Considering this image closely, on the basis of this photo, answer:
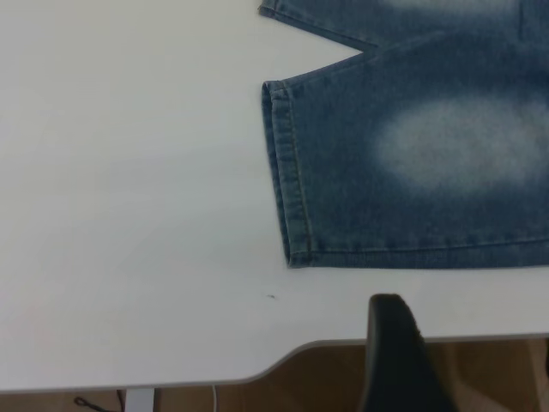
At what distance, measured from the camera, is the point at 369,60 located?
0.463 meters

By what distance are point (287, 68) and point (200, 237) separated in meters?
0.184

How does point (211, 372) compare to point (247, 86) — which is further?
point (247, 86)

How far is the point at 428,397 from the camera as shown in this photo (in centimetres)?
8.2

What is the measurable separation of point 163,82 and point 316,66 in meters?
0.141

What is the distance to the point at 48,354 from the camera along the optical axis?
0.360 metres

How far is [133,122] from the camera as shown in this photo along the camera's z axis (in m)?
0.465

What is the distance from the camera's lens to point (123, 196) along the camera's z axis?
42.3 centimetres

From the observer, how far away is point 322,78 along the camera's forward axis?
458 millimetres

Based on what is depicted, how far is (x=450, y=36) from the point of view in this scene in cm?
46.5

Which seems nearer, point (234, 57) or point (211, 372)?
point (211, 372)

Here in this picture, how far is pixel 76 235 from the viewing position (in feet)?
1.337

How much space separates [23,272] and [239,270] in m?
0.162

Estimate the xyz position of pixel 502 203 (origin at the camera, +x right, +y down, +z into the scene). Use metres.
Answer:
(0.164, -0.006, 0.393)

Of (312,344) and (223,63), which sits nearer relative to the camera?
(312,344)

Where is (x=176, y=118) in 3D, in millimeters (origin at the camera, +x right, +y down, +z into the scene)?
(-91, -82, 463)

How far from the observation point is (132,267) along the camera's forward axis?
389mm

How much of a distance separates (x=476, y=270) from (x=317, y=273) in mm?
111

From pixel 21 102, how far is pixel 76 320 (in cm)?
23.3

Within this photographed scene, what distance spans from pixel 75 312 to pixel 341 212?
20.4 centimetres

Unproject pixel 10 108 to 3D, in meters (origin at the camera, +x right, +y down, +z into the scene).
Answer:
(-0.247, -0.095, 0.486)
